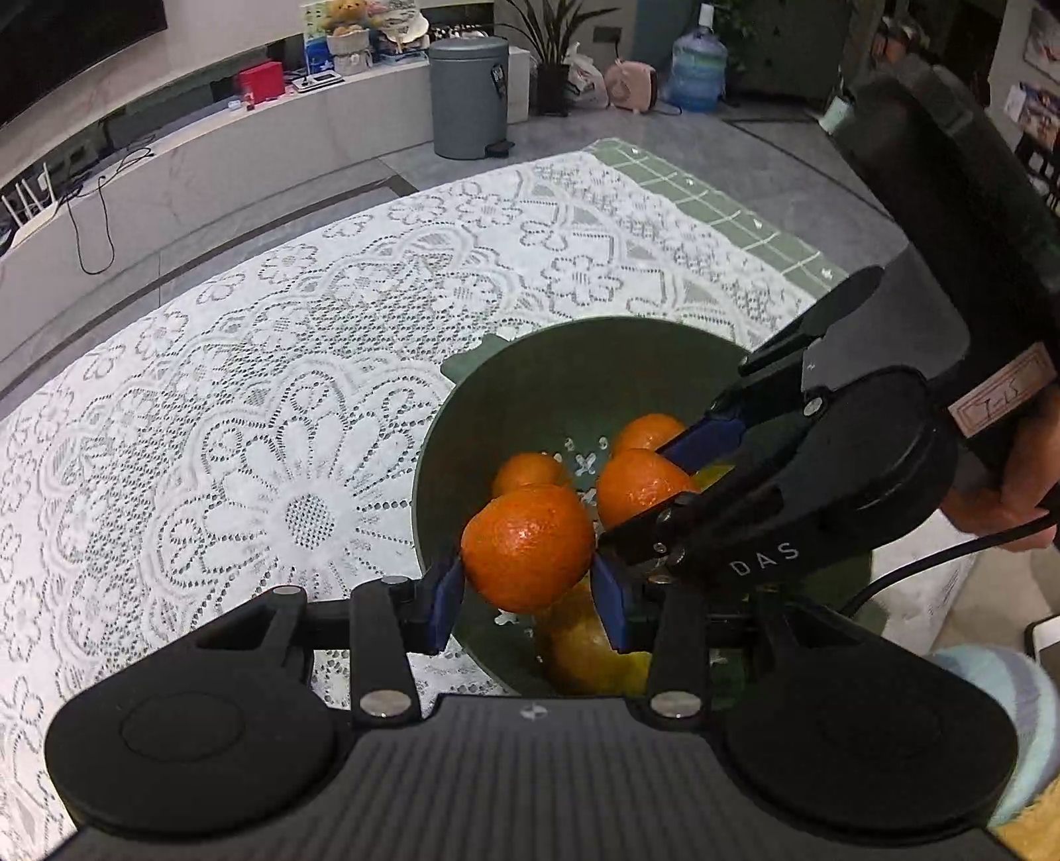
How much jaw opening does the brownish round fruit at x=528, y=545 require? Reply in plain English.
Answer:
To fit around the brownish round fruit at x=528, y=545, the fingers should spread 3.9cm.
Estimate depth: the brownish round fruit at x=528, y=545. Reply in plain English.
Answer:
Seen from the camera, the brownish round fruit at x=528, y=545 lies at a depth of 13.4cm.
At what distance from the camera does the grey bin appear? Reply in plain English.
Answer:
The grey bin appears at a camera distance of 114.4cm.
